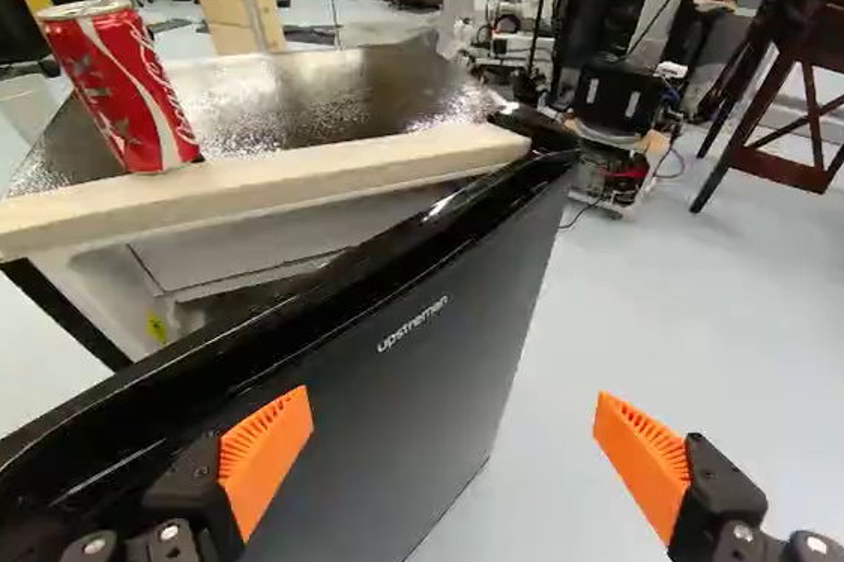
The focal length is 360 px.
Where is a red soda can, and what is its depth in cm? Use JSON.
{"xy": [122, 89], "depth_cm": 23.4}
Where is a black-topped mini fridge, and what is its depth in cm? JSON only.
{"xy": [329, 95], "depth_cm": 41.0}
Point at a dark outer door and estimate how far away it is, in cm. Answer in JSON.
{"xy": [427, 349], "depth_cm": 32.9}
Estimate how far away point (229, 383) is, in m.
0.19
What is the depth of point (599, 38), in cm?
222.7
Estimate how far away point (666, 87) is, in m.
1.27
